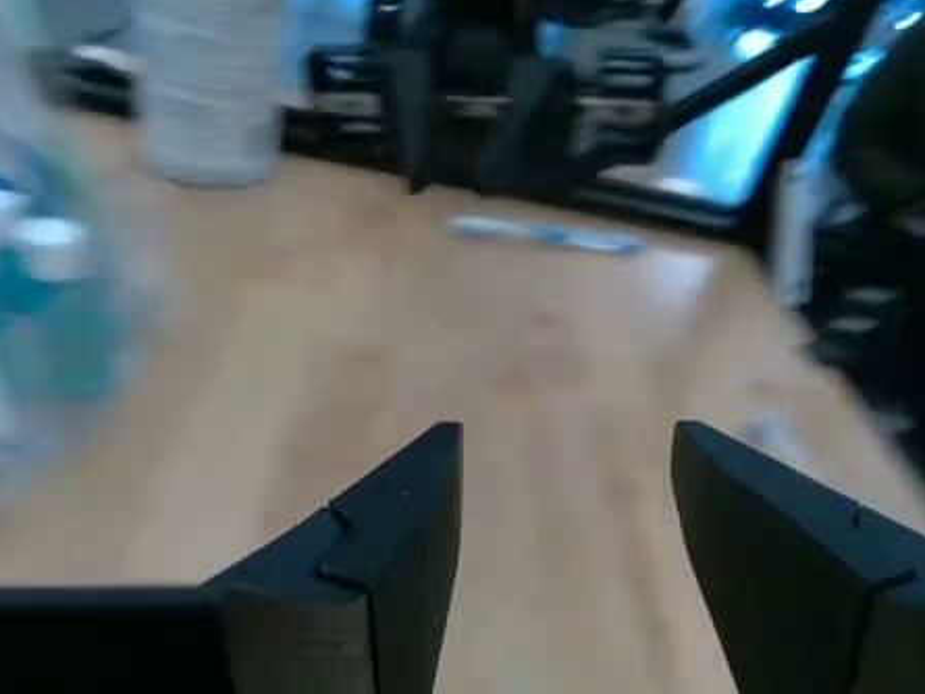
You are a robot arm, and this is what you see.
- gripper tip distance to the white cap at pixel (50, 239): 28.0 cm
